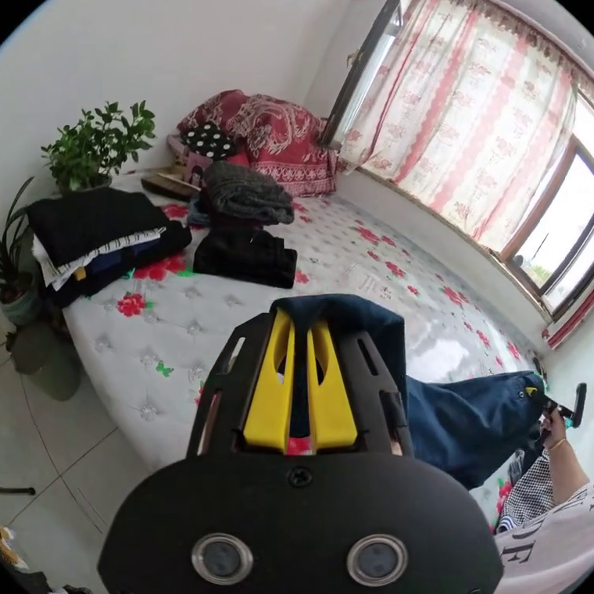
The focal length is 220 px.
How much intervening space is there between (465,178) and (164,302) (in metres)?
2.213

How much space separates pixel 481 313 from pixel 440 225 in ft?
2.764

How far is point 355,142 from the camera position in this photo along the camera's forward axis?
5.650ft

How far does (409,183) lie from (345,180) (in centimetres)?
60.3

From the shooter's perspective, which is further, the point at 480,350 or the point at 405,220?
the point at 405,220

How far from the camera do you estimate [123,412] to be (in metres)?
0.331

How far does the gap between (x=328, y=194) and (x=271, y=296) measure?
5.321 feet

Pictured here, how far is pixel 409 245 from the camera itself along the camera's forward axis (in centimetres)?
179.0

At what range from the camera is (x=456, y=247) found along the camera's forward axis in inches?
63.70

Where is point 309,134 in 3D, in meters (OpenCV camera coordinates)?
(0.086, -1.252, 1.426)

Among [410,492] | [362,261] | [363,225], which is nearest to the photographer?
[410,492]

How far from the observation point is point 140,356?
0.430 m

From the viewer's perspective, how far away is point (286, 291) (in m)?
0.790

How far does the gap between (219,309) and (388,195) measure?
5.979 ft

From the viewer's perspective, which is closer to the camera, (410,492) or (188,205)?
(410,492)

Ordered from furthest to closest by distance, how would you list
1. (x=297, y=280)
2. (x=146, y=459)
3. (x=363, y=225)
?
(x=363, y=225)
(x=297, y=280)
(x=146, y=459)

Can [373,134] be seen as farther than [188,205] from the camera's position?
Yes

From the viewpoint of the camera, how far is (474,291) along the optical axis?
1.634 metres

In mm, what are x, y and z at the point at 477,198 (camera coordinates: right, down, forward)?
(1519, -857, 1377)

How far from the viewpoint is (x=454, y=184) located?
144.6cm

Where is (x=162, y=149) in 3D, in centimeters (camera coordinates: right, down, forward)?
(-89.6, -97.5, 110.9)

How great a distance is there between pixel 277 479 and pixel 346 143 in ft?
7.615

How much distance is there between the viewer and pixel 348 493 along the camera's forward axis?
0.040 meters
